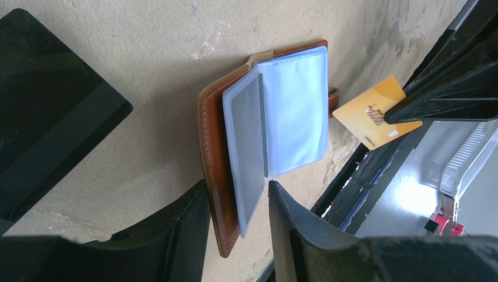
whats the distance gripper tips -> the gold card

~13.4 cm.

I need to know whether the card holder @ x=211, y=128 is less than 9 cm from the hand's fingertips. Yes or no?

Yes.

